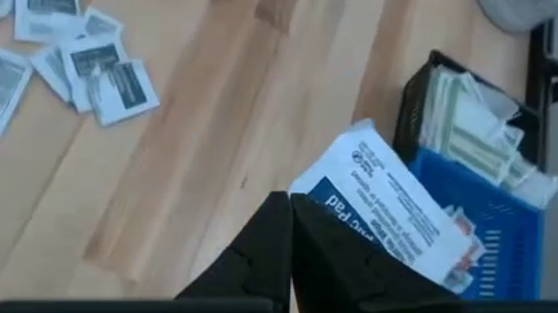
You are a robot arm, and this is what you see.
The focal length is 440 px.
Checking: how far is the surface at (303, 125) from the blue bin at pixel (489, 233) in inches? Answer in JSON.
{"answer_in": 9.0}
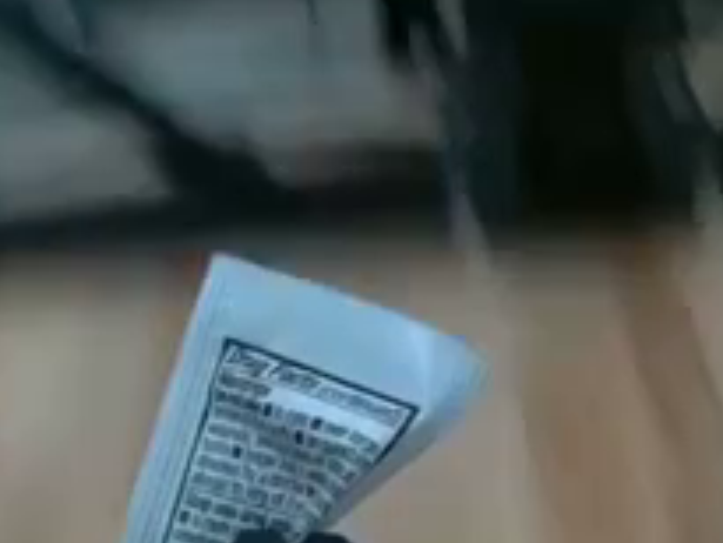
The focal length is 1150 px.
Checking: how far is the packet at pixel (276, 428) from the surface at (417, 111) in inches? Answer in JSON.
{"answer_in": 22.1}
